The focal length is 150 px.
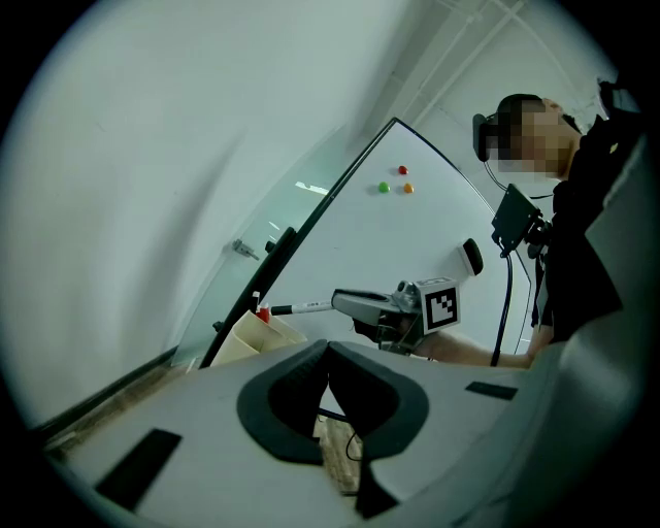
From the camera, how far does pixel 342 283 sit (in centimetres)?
31.7

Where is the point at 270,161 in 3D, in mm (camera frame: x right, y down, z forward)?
(-301, -528, 692)

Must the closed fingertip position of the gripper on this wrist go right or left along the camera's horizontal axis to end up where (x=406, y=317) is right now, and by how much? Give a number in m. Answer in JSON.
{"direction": "right", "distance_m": 0.102}

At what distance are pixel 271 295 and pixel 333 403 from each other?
274mm

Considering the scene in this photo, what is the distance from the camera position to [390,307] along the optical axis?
211 mm

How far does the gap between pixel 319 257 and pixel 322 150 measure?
1191 millimetres

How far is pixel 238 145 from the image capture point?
0.439m

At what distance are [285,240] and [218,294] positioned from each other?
33.75 inches

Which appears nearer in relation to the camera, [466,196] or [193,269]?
[466,196]

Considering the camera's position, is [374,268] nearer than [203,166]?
Yes

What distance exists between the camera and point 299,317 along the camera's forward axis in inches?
11.67

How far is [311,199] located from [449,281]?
1.028 meters

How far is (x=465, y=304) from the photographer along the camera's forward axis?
0.363 m

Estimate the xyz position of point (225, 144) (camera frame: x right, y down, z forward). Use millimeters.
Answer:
(-343, -394, 383)

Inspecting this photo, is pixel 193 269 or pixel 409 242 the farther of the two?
pixel 193 269

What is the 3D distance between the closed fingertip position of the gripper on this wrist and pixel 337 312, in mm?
204

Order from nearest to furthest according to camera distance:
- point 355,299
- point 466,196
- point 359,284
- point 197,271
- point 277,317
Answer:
point 355,299
point 277,317
point 359,284
point 466,196
point 197,271

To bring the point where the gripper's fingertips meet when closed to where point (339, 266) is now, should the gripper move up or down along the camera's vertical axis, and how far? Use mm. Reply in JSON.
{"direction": "up", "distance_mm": 47}

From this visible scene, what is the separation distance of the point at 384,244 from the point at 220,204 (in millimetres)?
662

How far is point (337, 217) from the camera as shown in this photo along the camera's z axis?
330 mm

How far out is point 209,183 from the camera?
1.432ft

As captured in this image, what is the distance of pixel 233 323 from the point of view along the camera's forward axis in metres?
0.254

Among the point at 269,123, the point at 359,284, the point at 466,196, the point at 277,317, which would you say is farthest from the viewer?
the point at 269,123

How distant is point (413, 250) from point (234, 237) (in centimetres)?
91.9

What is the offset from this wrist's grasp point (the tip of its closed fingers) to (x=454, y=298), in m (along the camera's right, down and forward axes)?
(0.166, -0.005, 0.070)

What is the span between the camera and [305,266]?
31.0cm

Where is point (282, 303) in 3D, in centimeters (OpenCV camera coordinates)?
(-9.3, 7.9, 29.5)
